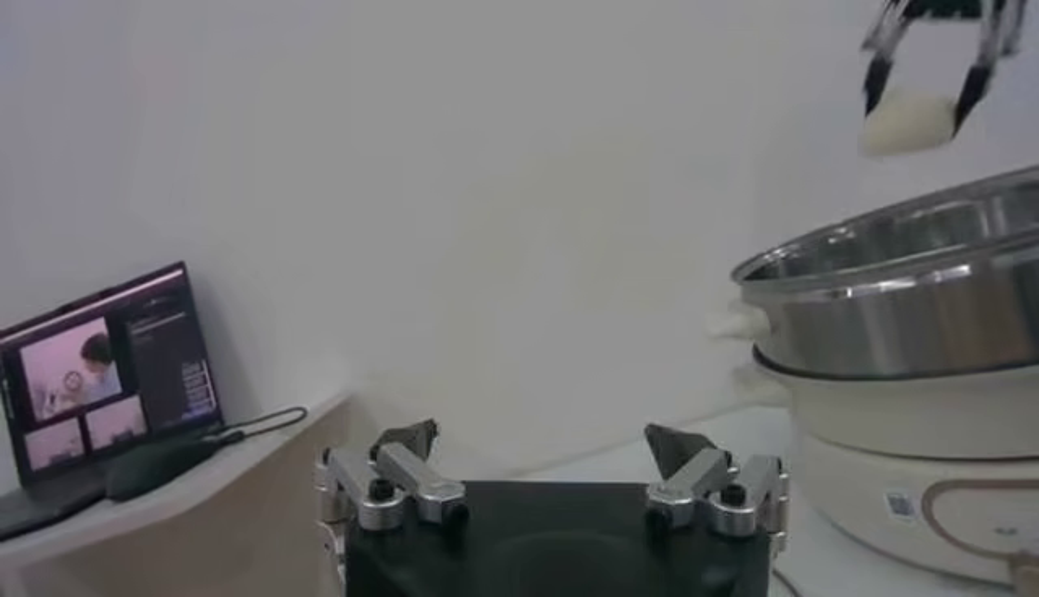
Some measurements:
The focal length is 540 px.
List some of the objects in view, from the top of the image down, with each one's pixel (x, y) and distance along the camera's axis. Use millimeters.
white electric cooking pot: [911, 326]; 310 mm
black laptop: [88, 382]; 833 mm
black computer mouse: [143, 469]; 547 mm

